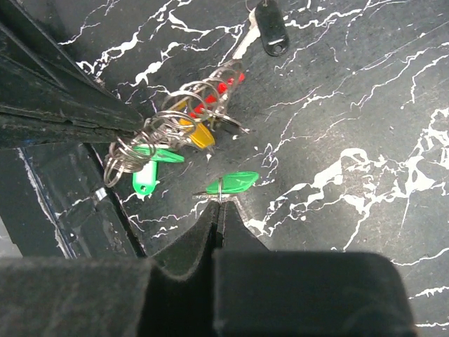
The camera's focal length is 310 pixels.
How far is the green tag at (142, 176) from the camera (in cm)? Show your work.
Actual span ~ 2.2 cm
Opposite edges: (132, 176), (155, 178)
Span in the image = sqrt((155 - 132)**2 + (178 - 176)**2) = 23 px
Depth = focal length * actual span / span in the image = 310 * 2.2 / 23 = 29.7 cm
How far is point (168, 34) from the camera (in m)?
0.276
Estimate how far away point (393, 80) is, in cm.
24.4
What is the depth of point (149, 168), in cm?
27.7
